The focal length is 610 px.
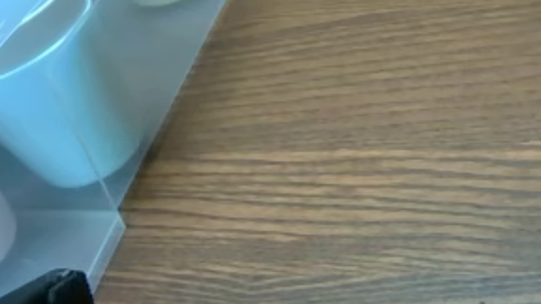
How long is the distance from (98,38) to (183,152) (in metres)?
0.09

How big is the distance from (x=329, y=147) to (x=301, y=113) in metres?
0.03

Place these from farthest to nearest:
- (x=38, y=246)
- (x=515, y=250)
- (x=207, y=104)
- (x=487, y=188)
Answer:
(x=207, y=104), (x=38, y=246), (x=487, y=188), (x=515, y=250)

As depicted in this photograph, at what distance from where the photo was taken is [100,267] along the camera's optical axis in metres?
0.31

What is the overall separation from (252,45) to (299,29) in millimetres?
33

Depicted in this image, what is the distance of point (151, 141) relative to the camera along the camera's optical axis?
1.191ft

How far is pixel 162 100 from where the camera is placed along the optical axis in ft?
1.22

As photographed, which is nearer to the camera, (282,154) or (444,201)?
(444,201)

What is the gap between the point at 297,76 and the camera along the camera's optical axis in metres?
0.37

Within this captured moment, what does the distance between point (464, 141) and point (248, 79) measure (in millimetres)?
142

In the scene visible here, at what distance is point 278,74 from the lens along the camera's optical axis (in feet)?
1.23

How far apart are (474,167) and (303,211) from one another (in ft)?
0.28

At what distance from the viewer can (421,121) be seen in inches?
12.50

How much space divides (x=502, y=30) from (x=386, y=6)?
0.08 m

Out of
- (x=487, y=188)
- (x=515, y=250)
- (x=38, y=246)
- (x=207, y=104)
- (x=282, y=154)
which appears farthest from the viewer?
(x=207, y=104)

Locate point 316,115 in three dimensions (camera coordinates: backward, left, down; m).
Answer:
(-0.343, -0.027, -0.021)

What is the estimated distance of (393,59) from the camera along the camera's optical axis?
0.36 metres

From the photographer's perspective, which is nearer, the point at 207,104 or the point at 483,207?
the point at 483,207

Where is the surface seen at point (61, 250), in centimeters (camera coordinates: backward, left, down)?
(-31.5, 9.6, 4.5)

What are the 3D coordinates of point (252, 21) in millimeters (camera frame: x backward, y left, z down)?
(-422, 11, -90)

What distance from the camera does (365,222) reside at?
286 mm

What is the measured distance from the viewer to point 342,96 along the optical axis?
348mm

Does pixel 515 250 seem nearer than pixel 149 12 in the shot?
Yes
